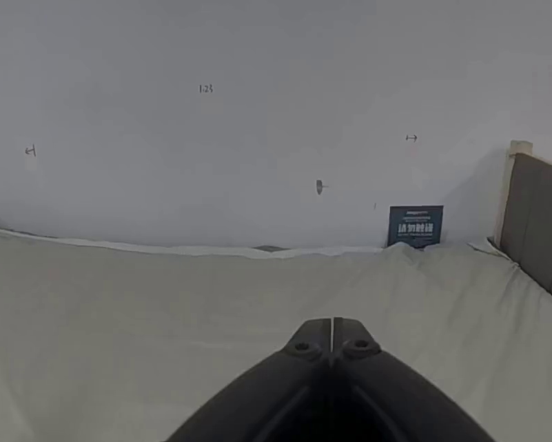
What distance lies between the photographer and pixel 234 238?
1.239 m

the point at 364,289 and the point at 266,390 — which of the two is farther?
the point at 364,289

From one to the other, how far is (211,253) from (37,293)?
490 millimetres

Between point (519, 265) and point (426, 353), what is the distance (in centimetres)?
48.9

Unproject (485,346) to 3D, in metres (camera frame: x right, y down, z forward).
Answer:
(0.395, 0.259, 0.670)

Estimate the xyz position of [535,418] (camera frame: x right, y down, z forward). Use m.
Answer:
(0.392, 0.337, 0.488)

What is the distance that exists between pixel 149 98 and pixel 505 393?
3.762 ft

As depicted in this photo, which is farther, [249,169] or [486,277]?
[249,169]

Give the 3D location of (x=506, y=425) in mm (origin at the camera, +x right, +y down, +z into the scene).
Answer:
(341, 336, 494)

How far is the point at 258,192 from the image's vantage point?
1184mm

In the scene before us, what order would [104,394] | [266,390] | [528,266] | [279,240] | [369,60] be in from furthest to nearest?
[279,240] → [369,60] → [528,266] → [104,394] → [266,390]

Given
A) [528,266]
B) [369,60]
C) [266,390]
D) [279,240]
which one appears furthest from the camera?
[279,240]

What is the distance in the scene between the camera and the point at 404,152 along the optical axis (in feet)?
3.684

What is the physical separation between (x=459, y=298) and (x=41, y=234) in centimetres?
134.8

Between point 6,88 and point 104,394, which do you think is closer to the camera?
point 104,394

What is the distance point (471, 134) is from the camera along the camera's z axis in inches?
42.97

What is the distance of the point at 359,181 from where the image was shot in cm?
116.1

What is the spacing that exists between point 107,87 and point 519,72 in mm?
1303

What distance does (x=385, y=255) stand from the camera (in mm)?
1092

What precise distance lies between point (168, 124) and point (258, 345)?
70.8cm

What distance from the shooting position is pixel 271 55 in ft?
3.423

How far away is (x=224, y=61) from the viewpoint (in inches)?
41.57

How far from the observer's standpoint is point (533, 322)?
70.4 cm
